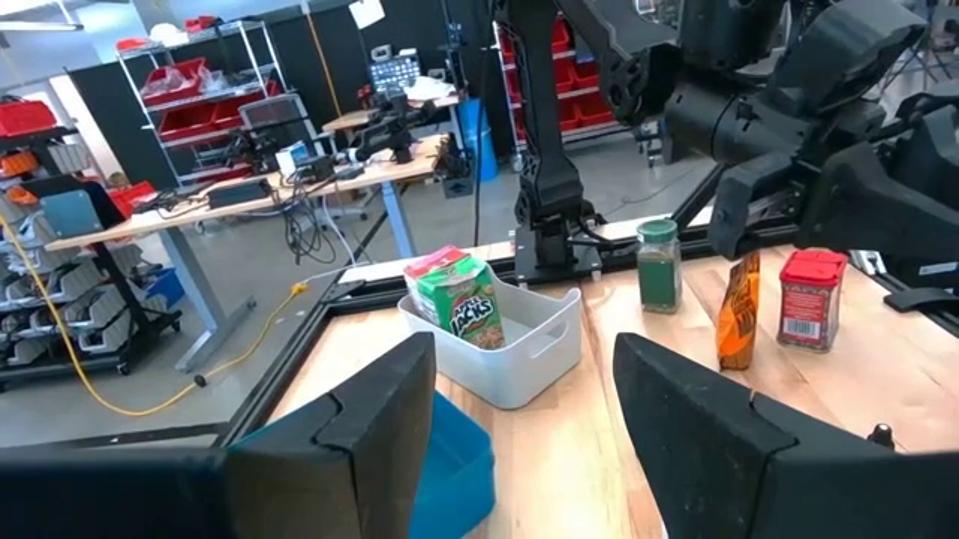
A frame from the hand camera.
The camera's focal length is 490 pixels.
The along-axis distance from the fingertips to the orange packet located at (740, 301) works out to 32 cm.
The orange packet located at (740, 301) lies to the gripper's right.
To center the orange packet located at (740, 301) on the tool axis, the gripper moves 23 cm right and 12 cm down.
